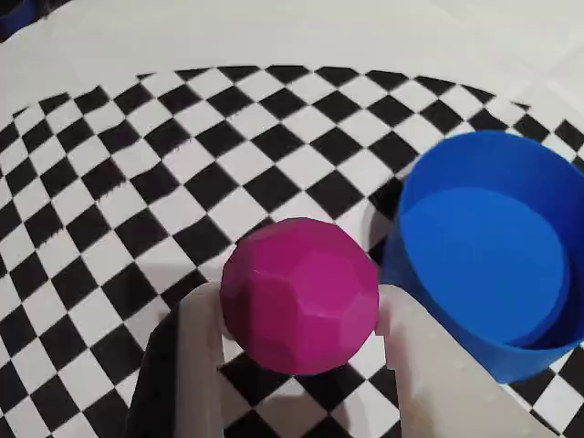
how far point <312, 81> from point <394, 203>
Use centimeters.

9.0 centimetres.

Tell me how far it is between point <277, 319> and point <508, 227>. Use centimeters.

15.7 centimetres.

Estimate the real-world distance between point <432, 185> and point <503, 204>. Use centimeters.

4.0 centimetres.

Say which is nearer to the lens: point <508, 227> or point <561, 98>.

Point <508, 227>.

What depth does the camera see point <277, 319> at (centimeters)?

10.5 centimetres.

What's the camera's distance to point <503, 204> (centimeters)?

23.4 centimetres.

What's the depth of point <312, 81> in this frame (centimeters)?

27.1 centimetres.

What's the z-distance of point <432, 185> from the camera (centimeters)?

22.5 centimetres.

